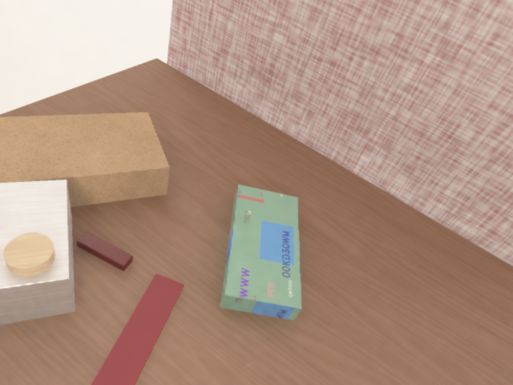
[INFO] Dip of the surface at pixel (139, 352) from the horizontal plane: 0 deg
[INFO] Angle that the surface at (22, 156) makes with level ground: 0 deg
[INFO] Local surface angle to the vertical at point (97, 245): 90 deg
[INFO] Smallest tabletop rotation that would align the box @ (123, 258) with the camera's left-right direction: 23 deg
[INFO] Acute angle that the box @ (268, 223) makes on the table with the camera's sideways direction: 87 deg
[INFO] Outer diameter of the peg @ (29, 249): 3.7 cm
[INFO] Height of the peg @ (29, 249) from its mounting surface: 1.2 cm
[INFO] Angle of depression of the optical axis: 43 deg
